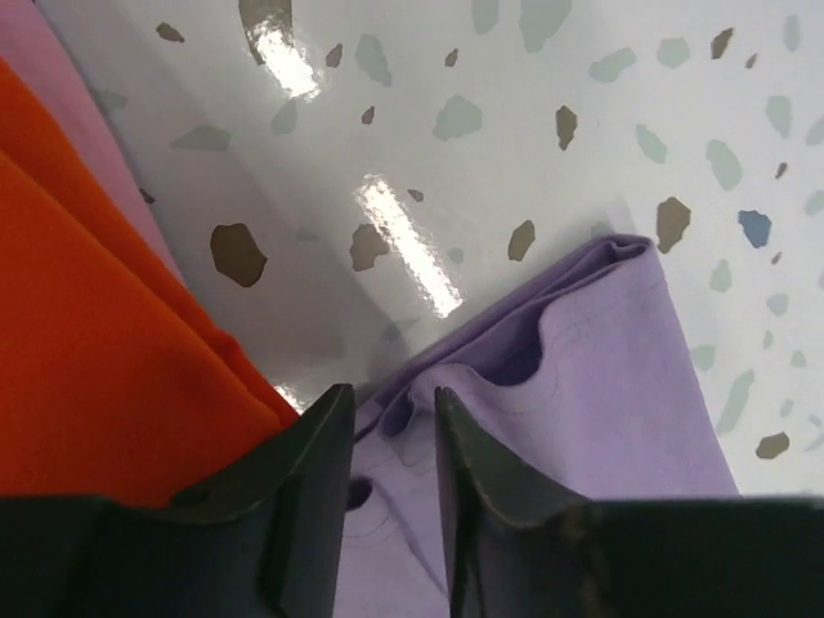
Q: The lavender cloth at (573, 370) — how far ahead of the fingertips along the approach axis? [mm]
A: Around 20 millimetres.
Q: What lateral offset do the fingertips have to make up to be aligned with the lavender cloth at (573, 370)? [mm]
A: 61 millimetres to the right.
